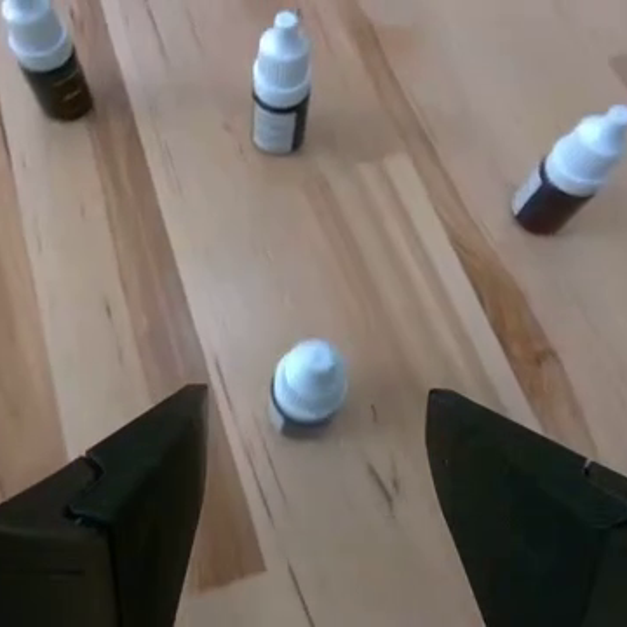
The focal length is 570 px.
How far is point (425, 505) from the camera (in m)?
0.15
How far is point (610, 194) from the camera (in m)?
0.19
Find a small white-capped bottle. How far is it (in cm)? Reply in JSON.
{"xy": [283, 63], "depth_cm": 15.9}
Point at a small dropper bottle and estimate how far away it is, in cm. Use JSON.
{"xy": [42, 51], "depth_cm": 17.1}
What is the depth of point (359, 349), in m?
0.17
